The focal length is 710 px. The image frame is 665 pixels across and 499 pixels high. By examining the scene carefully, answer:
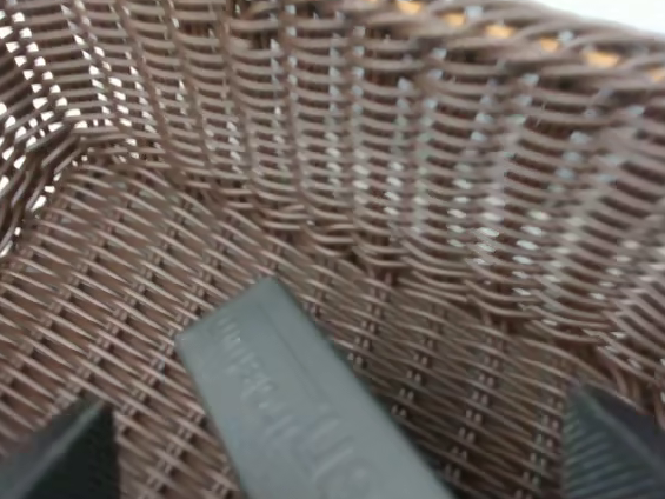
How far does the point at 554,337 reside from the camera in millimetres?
254

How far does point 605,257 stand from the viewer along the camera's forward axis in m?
0.225

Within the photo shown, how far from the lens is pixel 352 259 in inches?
10.87

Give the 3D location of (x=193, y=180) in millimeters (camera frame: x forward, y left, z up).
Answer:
(295, 58, 29)

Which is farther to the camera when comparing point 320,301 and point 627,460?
point 320,301

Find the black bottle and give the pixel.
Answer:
(304, 421)

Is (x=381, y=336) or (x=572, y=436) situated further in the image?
(x=381, y=336)

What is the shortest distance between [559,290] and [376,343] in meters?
0.066

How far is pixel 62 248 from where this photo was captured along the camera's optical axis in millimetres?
289

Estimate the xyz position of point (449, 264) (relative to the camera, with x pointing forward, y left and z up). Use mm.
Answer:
(260, -43, -5)

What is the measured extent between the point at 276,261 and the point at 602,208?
4.77 inches

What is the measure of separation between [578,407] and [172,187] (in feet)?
0.733

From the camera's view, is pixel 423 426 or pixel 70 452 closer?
pixel 70 452

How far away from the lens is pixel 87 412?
0.106 metres

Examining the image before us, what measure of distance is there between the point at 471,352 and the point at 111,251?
147 millimetres

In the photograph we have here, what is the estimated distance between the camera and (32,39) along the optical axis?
10.70 inches

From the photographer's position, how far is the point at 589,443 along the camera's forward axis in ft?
0.327

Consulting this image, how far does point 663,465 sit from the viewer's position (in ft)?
0.296
